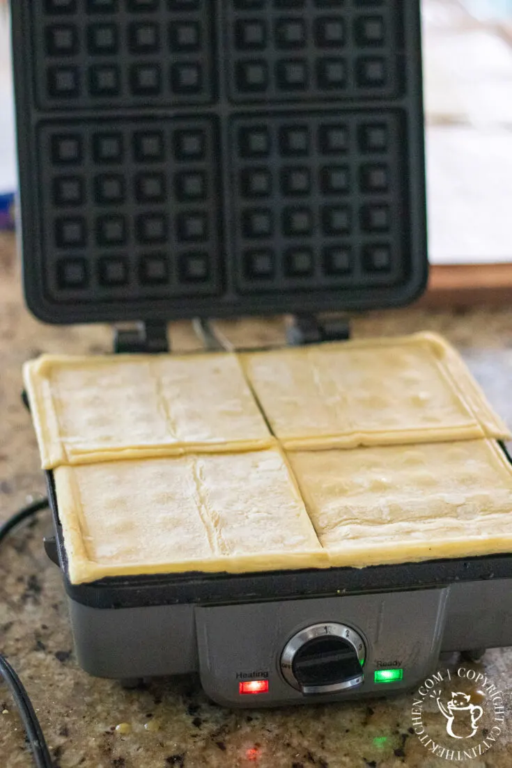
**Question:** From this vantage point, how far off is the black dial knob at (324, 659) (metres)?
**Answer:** 0.681 m

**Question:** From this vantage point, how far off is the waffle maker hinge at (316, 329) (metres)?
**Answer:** 0.909 m

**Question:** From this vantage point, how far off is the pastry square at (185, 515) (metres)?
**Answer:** 0.714 m

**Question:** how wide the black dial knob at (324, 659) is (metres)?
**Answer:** 0.039 m

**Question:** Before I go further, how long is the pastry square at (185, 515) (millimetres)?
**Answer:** 118 mm

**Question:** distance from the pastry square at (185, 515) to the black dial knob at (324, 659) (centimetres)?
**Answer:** 9.6 cm

